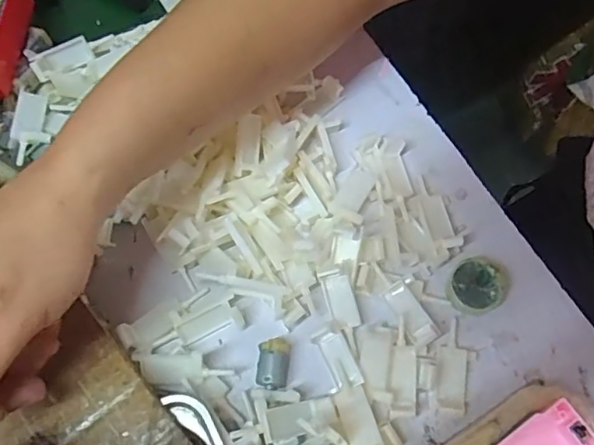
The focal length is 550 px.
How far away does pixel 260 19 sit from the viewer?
0.28 m

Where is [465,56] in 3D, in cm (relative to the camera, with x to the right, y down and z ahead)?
(31.7, -31.2, 103.3)

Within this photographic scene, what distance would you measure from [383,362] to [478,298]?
2.76 inches

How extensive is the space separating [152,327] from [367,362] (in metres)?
0.14

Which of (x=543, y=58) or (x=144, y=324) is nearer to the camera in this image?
(x=144, y=324)

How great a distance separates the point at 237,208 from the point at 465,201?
0.504ft

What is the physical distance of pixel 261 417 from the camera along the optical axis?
0.31 metres

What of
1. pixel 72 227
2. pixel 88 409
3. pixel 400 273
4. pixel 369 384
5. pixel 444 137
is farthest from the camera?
pixel 444 137

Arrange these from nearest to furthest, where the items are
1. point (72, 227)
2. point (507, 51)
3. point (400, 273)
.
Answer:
point (72, 227) → point (400, 273) → point (507, 51)

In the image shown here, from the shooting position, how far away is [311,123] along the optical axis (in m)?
0.38

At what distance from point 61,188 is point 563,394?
272 millimetres

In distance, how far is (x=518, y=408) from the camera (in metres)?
0.29

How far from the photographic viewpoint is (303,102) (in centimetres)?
40.1

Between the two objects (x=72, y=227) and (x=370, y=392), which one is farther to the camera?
(x=370, y=392)

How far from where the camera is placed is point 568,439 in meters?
0.28

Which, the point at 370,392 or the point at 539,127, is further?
the point at 539,127

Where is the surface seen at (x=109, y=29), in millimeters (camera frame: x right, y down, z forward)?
(-151, -155, 447)

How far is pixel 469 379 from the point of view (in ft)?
1.08

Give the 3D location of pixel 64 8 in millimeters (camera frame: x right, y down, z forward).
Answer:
(-187, -173, 449)

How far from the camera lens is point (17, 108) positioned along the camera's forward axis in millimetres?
370

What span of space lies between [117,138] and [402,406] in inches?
8.45

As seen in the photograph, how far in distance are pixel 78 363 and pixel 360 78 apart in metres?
0.27

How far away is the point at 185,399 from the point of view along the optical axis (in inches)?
11.90
